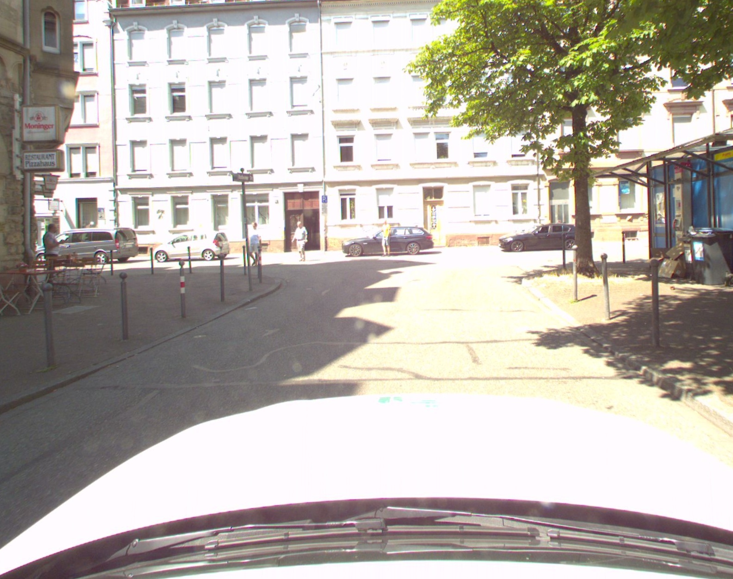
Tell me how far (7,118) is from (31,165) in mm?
988

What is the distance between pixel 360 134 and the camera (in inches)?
1070

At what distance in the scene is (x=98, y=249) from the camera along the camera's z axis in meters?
25.3

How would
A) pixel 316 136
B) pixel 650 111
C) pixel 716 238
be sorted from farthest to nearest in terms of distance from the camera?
pixel 316 136 → pixel 650 111 → pixel 716 238

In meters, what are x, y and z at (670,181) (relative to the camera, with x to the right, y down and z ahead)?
(7.00, -2.40, 9.49)

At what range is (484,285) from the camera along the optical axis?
10880 mm

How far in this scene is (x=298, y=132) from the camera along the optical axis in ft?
90.7

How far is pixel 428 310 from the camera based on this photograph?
813 centimetres

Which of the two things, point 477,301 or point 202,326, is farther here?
point 477,301

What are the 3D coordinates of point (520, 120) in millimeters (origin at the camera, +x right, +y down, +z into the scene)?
(4283, -4604, 11624)

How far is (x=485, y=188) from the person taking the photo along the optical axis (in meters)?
26.8

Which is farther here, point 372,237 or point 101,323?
point 372,237

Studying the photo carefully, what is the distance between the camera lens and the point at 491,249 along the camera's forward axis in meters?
24.2

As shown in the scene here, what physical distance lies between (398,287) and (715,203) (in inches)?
280

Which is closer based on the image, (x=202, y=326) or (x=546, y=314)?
(x=546, y=314)

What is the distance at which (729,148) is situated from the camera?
7953mm

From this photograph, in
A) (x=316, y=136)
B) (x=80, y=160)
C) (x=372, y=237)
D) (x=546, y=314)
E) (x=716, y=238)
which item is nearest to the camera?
(x=546, y=314)

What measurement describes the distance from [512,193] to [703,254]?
19.4 m

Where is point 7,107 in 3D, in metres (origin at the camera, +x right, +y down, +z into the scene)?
(-7.27, -3.69, 9.47)

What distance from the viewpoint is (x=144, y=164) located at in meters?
29.6

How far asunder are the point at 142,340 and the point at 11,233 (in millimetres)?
5095

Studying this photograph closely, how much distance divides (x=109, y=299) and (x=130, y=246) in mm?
17347

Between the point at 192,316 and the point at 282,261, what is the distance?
14186 millimetres
